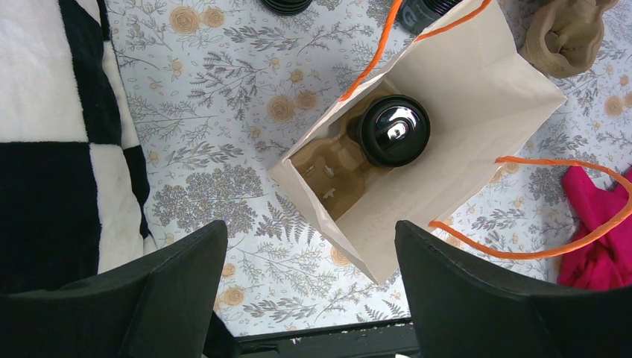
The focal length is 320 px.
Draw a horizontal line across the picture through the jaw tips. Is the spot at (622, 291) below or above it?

Below

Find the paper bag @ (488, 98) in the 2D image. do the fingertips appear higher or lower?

Lower

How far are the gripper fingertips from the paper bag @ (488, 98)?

Approximately 9.2 in

